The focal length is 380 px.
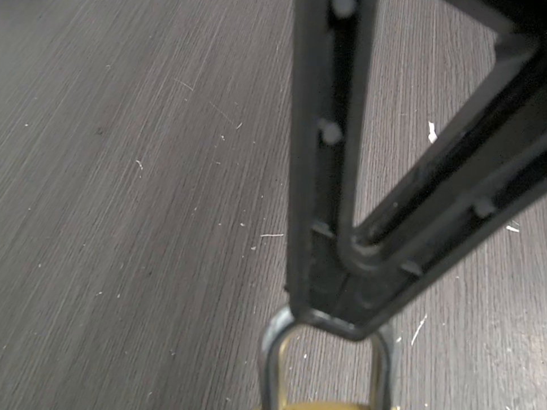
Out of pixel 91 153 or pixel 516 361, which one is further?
pixel 91 153

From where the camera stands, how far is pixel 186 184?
0.322m

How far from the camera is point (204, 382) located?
0.237 metres

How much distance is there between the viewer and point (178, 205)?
313 millimetres

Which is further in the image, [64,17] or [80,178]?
[64,17]

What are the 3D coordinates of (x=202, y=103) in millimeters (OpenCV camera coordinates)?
(-62, -87, 371)

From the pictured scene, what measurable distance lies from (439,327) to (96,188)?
0.287 meters

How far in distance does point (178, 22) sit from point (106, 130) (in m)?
0.151

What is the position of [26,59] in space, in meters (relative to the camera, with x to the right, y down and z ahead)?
(-0.262, -0.145, 0.457)

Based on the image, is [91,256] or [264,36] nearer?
[91,256]

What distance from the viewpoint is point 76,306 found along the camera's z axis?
28.3cm

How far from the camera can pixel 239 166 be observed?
32.2 centimetres

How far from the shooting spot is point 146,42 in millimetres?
437

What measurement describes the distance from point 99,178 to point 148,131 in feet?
0.187

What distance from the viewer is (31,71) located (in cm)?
44.4

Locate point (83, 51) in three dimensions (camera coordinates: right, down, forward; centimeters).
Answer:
(-19.8, -15.2, 44.6)

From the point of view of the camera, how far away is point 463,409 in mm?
198

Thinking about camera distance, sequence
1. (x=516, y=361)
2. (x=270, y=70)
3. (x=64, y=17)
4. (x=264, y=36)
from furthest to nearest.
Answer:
(x=64, y=17), (x=264, y=36), (x=270, y=70), (x=516, y=361)

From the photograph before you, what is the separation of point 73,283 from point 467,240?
0.973 ft

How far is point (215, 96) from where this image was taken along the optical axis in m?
0.372

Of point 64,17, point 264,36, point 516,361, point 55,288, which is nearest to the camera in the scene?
point 516,361

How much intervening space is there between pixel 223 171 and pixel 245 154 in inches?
0.93

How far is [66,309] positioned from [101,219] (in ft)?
0.226
